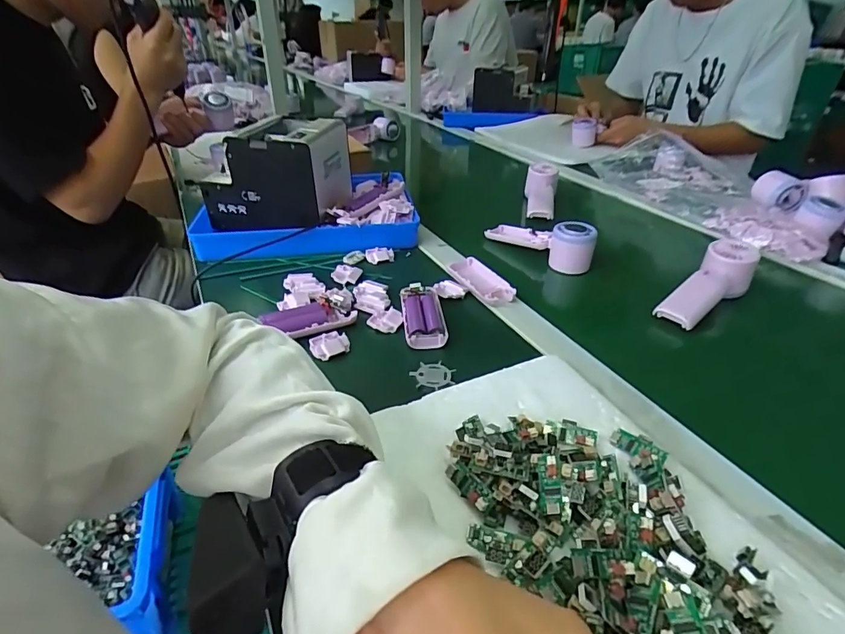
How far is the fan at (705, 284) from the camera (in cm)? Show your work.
Edge pixels: (750, 244), (680, 326)
Real size ~ 12.6 cm
Apparent size = sqrt((750 - 680)**2 + (326 - 244)**2) = 108 px
Focal length ~ 460 px
Distance = focal length * real size / apparent size = 460 * 12.6 / 108 = 53.7 cm
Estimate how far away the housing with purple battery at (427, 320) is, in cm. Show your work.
Edge pixels: (418, 282), (427, 349)
Real size ~ 7.6 cm
Apparent size = sqrt((427 - 418)**2 + (349 - 282)**2) = 68 px
Distance = focal length * real size / apparent size = 460 * 7.6 / 68 = 51.4 cm
